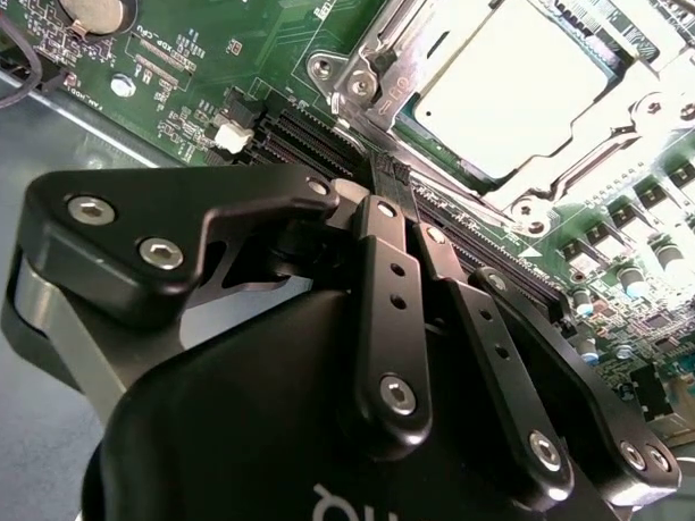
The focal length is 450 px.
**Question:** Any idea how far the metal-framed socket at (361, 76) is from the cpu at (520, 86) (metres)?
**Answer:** 0.046 m

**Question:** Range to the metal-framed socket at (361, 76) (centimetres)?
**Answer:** 13.4 cm

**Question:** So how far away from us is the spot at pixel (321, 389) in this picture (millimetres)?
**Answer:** 72 mm

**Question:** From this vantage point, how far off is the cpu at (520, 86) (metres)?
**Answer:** 0.128 m

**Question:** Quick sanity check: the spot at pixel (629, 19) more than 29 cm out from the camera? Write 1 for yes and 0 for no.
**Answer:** 0

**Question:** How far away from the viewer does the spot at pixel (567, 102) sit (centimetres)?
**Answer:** 12.9 cm

